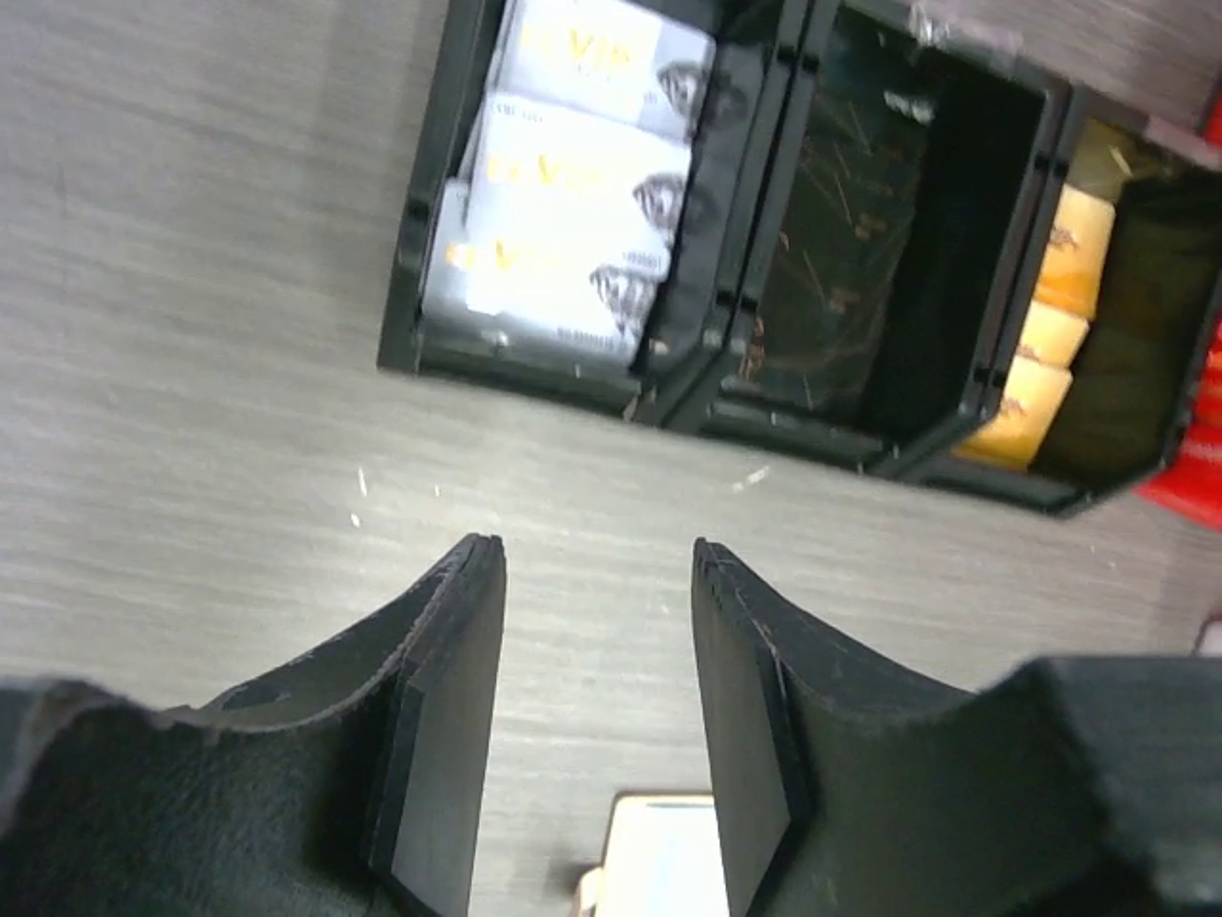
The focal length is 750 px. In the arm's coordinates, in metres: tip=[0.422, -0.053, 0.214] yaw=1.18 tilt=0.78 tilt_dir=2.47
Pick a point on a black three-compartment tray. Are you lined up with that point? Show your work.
Black three-compartment tray: pixel (690, 342)
Where the gripper would land if lowered vertically: (480, 447)
Offset right in the image ≈ 0.071 m
Offset up in the image ≈ 0.045 m
Image right, in the arm's axes = (cos(yaw), sin(yaw)) = (cos(1.18), sin(1.18)) = (0.381, 0.925)
Image up, in the arm's axes = (-sin(yaw), cos(yaw)) = (-0.925, 0.381)
Move = offset right × image right + offset up × image up = 0.071 × (0.381, 0.925) + 0.045 × (-0.925, 0.381) = (-0.015, 0.083) m
New position = tip + move = (0.422, -0.053) + (-0.015, 0.083) = (0.407, 0.030) m
Distance to move = √((-0.015)² + 0.083²) = 0.084 m
Lined up (within 0.02 m)? 0.084 ≥ 0.02, so no
